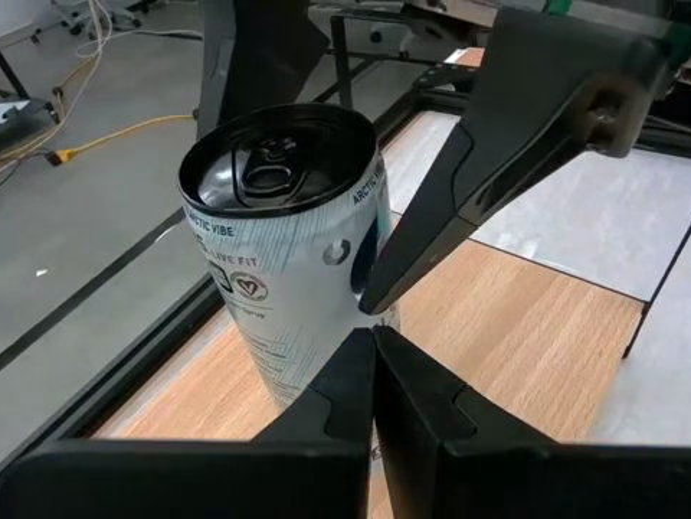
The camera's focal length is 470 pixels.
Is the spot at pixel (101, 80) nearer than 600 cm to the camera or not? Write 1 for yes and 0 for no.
1
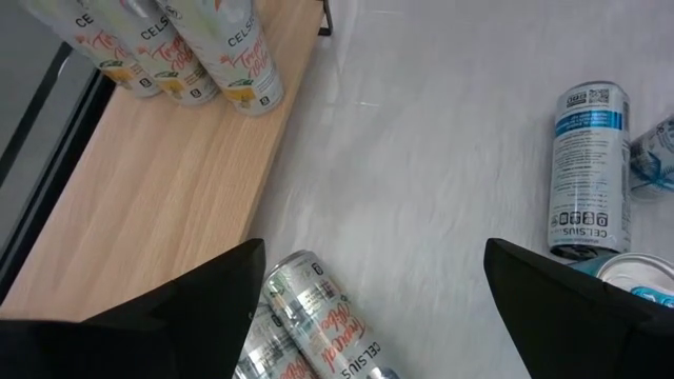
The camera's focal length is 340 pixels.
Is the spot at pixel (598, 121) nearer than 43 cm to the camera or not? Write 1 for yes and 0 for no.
1
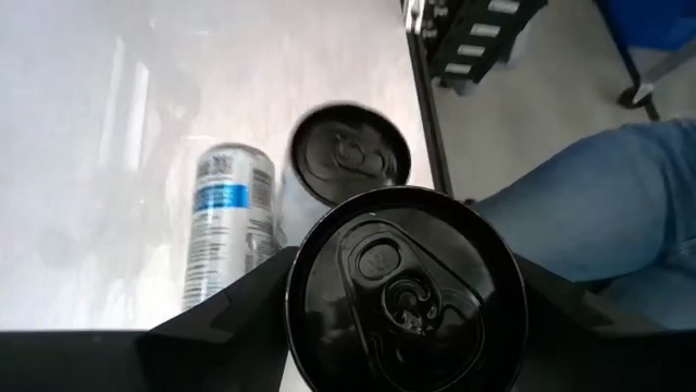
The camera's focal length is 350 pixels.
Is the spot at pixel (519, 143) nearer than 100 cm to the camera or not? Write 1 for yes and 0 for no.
0
